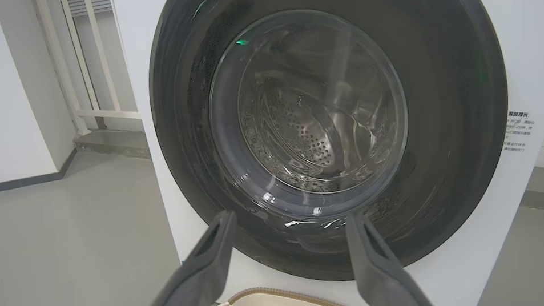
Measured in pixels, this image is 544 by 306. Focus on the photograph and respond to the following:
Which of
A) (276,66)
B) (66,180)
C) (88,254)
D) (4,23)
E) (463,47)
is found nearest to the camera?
(463,47)

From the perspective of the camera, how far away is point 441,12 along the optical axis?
0.863 feet

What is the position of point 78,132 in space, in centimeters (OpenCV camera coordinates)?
(-109.5, -11.2, 161.7)

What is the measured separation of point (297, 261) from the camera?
0.444 meters

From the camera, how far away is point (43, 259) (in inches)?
32.66

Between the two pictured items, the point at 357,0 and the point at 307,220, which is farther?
the point at 307,220

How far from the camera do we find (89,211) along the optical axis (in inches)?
42.65

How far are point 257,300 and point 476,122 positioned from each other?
464 mm

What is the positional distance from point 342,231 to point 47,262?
89.7cm

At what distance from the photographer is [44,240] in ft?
3.014

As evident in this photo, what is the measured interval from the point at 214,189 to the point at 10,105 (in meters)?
1.299

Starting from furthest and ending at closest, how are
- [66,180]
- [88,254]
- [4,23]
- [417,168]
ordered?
[66,180] → [4,23] → [88,254] → [417,168]

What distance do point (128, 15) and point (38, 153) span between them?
4.102ft

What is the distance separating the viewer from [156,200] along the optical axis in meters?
1.141

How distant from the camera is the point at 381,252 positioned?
0.252 feet

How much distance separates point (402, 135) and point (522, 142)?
0.129 meters

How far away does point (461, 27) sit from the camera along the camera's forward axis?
25.8 centimetres

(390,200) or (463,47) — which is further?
(390,200)

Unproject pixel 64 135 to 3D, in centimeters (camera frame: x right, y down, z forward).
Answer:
(-108.2, -9.2, 148.4)

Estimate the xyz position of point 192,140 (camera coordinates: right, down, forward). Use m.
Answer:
(-0.129, -0.019, 0.462)

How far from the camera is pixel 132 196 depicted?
1.183 metres

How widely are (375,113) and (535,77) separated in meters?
0.167
